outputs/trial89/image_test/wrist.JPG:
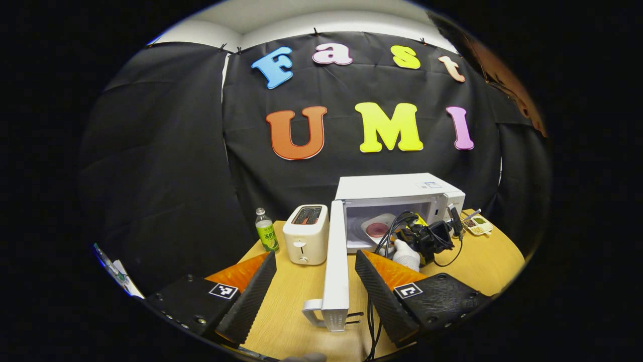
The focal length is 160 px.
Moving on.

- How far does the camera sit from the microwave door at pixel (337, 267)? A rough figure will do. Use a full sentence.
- In camera coordinates, the microwave door at pixel (337, 267) has a depth of 18 centimeters.
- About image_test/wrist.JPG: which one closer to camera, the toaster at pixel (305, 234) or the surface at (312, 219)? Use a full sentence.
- Of the toaster at pixel (305, 234) and the surface at (312, 219), the lower depth value goes to the toaster at pixel (305, 234).
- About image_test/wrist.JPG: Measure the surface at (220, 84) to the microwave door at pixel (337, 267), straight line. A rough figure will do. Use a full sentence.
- distance from the surface at (220, 84) to the microwave door at pixel (337, 267) is roughly 103 centimeters
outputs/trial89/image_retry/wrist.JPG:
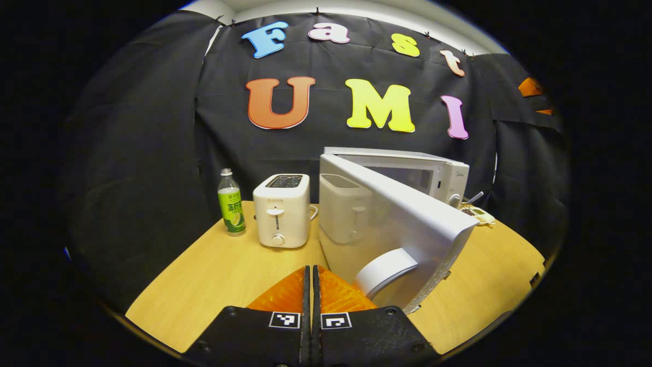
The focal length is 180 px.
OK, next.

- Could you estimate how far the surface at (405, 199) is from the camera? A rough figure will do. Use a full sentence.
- The surface at (405, 199) sits 12 centimeters from the camera.
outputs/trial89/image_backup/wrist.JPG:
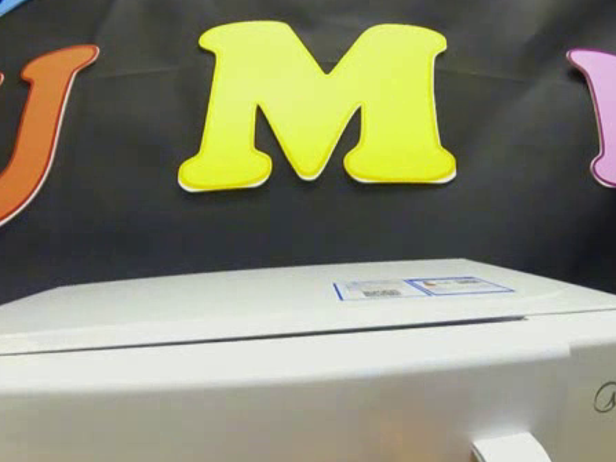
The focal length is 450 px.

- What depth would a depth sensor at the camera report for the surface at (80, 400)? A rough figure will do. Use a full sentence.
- The distance from the camera to the surface at (80, 400) comes out to 11 centimeters.
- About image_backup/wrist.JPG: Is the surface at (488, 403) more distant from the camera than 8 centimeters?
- yes
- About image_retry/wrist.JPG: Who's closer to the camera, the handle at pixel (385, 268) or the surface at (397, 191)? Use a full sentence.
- Weighing the handle at pixel (385, 268) against the surface at (397, 191) for camera distance, the nearer is the handle at pixel (385, 268).
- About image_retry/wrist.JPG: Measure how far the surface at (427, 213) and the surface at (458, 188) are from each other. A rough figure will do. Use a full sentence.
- Going straight from the surface at (427, 213) to the surface at (458, 188) covers 41 centimeters.
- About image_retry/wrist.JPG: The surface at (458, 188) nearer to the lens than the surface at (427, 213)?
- no
